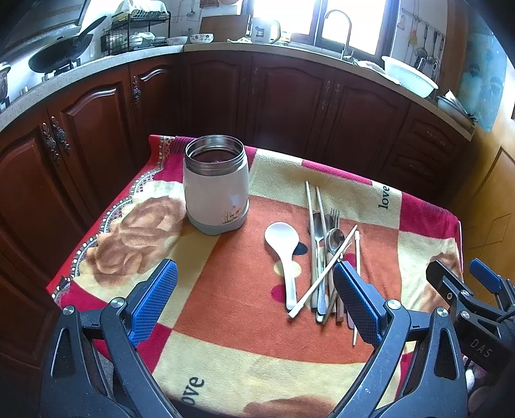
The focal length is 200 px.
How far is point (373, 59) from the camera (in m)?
0.947
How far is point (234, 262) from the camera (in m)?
0.285
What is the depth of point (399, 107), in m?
0.689
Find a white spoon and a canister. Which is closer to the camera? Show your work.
White spoon: at (283, 247), depth ≈ 30.1 cm
Canister: at (216, 184), depth ≈ 24.9 cm
Compare the depths: 24.9 < 30.1
Closer: canister
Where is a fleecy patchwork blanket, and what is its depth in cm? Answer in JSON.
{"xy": [245, 321], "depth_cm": 22.7}
